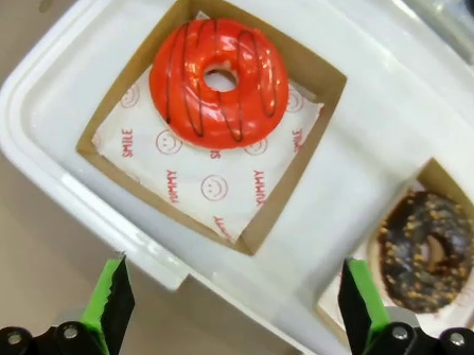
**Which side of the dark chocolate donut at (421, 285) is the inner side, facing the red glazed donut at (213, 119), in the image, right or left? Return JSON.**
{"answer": "left"}

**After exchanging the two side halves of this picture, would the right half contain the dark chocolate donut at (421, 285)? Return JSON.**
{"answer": "no"}

